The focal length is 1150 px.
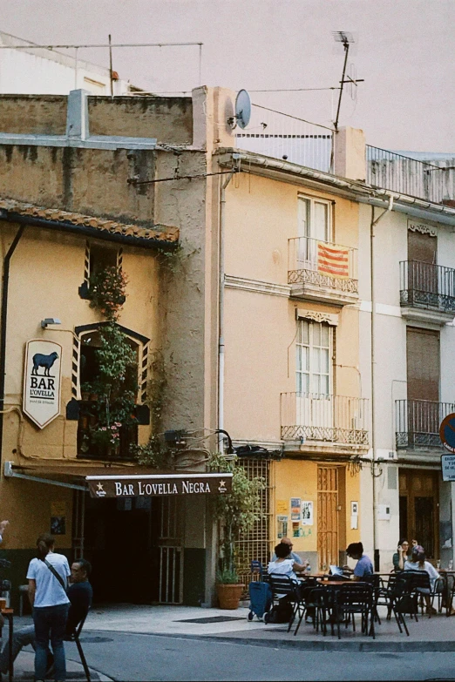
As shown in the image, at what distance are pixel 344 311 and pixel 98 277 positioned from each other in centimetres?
626

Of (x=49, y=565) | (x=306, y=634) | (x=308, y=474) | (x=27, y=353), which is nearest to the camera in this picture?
(x=49, y=565)

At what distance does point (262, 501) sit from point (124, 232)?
6.18 meters

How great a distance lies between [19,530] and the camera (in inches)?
808

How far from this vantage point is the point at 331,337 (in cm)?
2545

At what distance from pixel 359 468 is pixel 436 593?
17.6 feet

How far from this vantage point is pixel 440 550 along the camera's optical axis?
90.3 feet

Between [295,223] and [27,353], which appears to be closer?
[27,353]

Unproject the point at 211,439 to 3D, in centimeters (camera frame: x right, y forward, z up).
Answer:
(-32, 2253, -192)

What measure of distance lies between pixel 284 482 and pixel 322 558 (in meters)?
2.08

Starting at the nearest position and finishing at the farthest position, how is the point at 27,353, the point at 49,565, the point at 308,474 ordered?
the point at 49,565 → the point at 27,353 → the point at 308,474

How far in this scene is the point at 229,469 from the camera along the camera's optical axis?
22.0 metres

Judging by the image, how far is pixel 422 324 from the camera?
27.7 m

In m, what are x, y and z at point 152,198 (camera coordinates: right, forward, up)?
(-1.52, 23.48, 2.91)

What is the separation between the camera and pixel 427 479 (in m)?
27.8

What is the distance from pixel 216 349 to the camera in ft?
74.4

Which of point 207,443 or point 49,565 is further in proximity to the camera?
point 207,443

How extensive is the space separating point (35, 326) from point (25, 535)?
12.4 feet

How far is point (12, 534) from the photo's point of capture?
20422 mm

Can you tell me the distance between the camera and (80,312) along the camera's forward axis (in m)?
21.8

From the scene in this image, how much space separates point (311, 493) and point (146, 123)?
8563 millimetres

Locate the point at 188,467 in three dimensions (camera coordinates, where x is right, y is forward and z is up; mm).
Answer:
(-758, 22547, -2471)

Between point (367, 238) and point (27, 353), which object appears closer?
point (27, 353)
